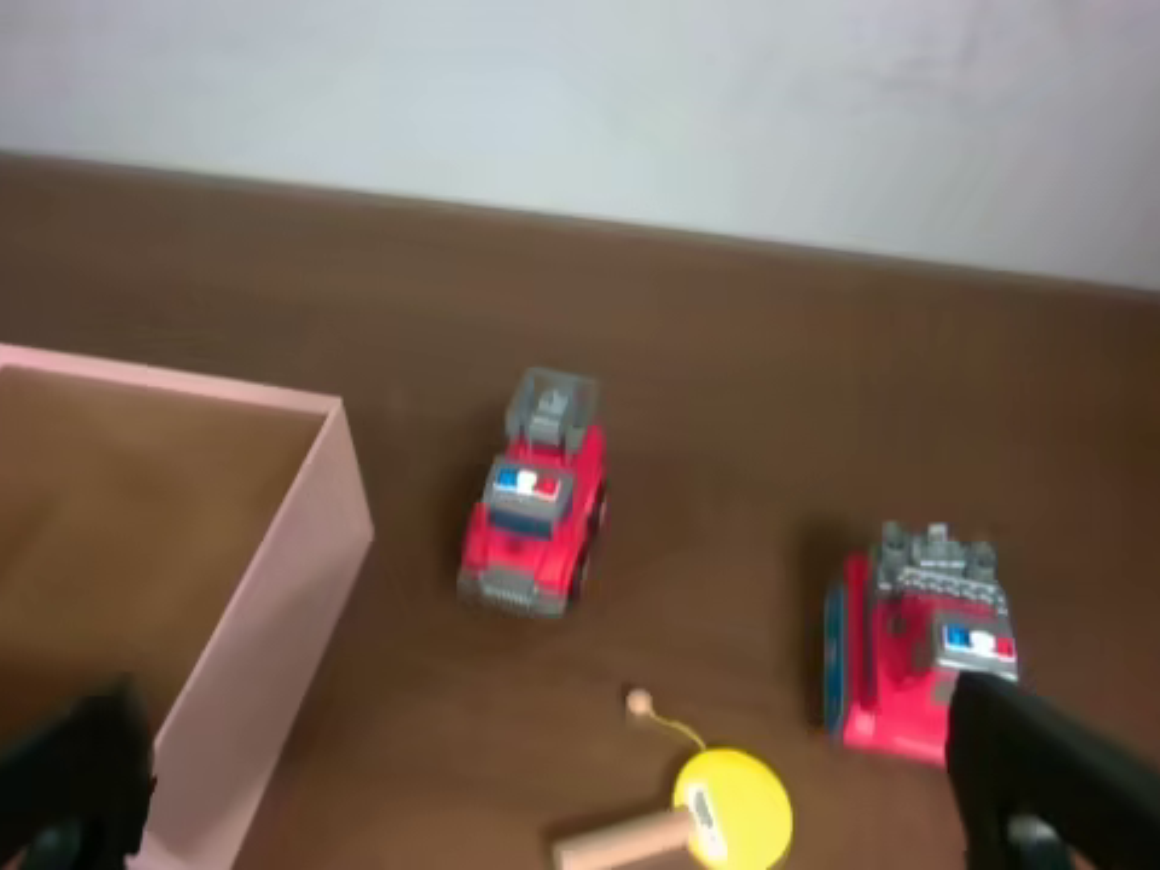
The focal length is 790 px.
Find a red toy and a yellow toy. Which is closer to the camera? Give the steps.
Red toy: pixel (537, 520), depth ≈ 36.6 cm
Yellow toy: pixel (723, 822), depth ≈ 32.4 cm
Comparison: 32.4 < 36.6
Closer: yellow toy
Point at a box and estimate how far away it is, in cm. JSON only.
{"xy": [102, 528], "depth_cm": 43.2}
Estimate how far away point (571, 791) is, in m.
0.340
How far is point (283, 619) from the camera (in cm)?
33.3
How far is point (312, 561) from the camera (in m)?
0.354
